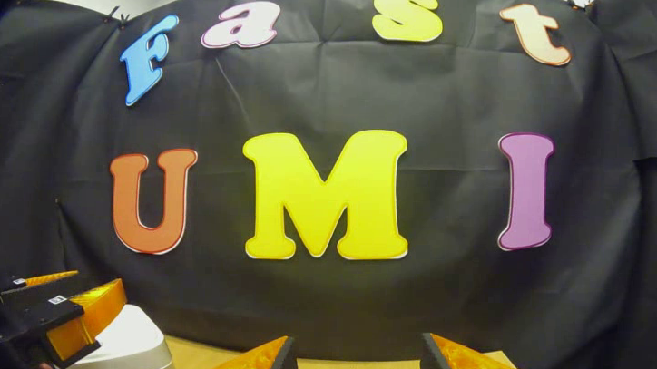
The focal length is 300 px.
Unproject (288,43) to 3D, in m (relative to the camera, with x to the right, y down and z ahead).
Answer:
(-0.117, -0.432, 0.695)

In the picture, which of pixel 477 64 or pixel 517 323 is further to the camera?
pixel 477 64

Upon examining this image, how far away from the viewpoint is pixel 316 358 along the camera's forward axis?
0.622 m

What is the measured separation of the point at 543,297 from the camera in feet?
1.740

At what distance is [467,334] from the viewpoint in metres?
0.568

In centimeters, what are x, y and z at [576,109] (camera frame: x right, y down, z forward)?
(68.4, -27.6, 57.2)

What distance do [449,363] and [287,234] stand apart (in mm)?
529

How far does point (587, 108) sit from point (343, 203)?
782 mm

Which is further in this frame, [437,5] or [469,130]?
[437,5]

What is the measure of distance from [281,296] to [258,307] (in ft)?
0.246

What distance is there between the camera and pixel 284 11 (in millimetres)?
719

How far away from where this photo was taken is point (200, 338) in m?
0.650

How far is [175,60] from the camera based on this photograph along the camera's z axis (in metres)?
0.710

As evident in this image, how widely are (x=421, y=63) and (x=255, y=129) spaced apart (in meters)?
0.445

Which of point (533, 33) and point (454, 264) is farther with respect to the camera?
point (533, 33)

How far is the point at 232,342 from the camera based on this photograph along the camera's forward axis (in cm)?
64.3

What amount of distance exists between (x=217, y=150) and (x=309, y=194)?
26.3cm

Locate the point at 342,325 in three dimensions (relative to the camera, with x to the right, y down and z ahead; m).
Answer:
(0.026, 0.366, 0.596)

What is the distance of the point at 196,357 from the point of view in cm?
59.0

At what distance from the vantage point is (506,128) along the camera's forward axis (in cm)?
58.7

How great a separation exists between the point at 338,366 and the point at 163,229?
1.932ft
